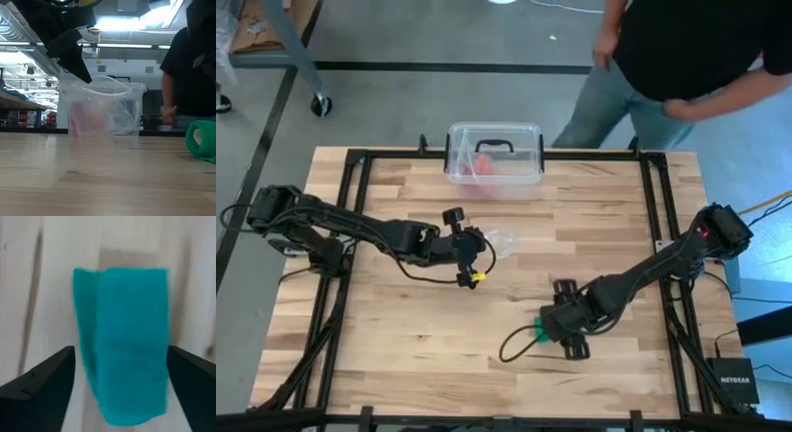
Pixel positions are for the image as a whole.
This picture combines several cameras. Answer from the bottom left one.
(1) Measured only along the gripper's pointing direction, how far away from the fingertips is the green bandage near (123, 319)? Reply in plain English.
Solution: Moving straight along its axis, the tool tip reaches the level of the green bandage near (123, 319) after 7 mm.
